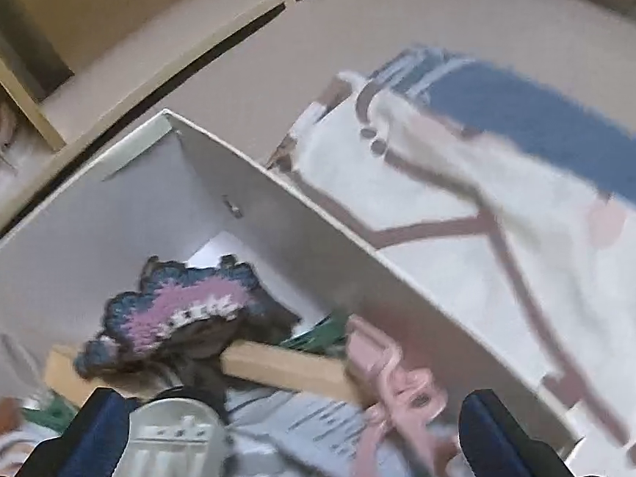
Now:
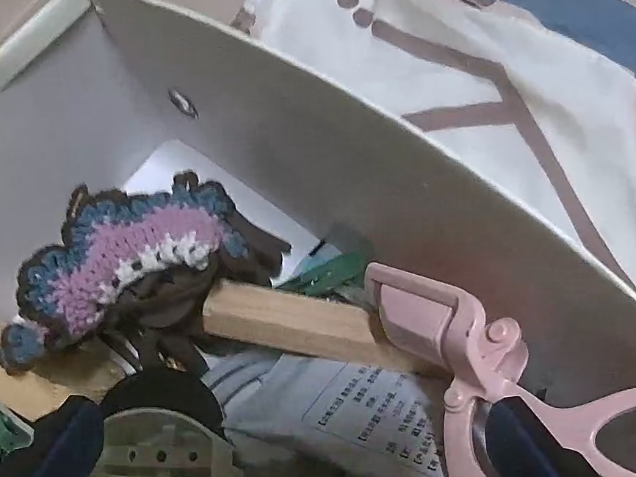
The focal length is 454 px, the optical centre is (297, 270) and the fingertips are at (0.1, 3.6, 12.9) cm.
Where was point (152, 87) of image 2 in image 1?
[212, 193]
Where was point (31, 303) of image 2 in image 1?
[111, 326]
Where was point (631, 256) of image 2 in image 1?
[573, 337]
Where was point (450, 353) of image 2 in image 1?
[374, 384]
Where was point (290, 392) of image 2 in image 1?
[277, 410]
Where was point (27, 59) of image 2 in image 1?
[125, 162]
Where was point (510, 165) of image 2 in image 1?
[476, 266]
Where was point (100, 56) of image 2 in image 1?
[177, 166]
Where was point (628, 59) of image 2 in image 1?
[596, 175]
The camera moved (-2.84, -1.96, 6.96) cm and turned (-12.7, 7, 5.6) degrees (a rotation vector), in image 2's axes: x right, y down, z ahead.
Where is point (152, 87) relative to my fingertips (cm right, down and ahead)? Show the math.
Same point in image 1: (212, 193)
Lens distortion: too large to triangulate
Depth ~ 19.1 cm
Right of the camera ~ -6.7 cm
Down from the camera ~ -8.5 cm
From the fingertips = (right, down, depth) - fingertips = (-6.7, -8.5, 19.1) - (0.1, 3.6, 12.9) = (-6.8, -12.1, 6.2) cm
Between the fingers? no
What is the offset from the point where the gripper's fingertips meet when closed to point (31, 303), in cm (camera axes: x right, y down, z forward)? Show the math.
Same point in image 1: (111, 326)
Lens distortion: significant, but it mostly cancels in the depth
With the camera's turn undone = (111, 326) rotated by (12.7, -7, -5.6) degrees = (46, 247)
Parallax in y = 247 - 303 = -56 px
Pixels from centre = 247 - 270 = -23 px
Depth = (focal length * move down - pixels from centre * move ahead) / parallax = (454 * (-1.96) - (-23) * 6.96) / (-56) = (-889.84 - (-160.08)) / (-56) = -729.76 / (-56) = 13.0 cm
Right of the camera ~ -8.7 cm
Down from the camera ~ 1.1 cm
From the fingertips = (right, down, depth) - fingertips = (-8.7, 1.1, 13.0) - (0.1, 3.6, 12.9) = (-8.8, -2.5, 0.1) cm
Between the fingers? no
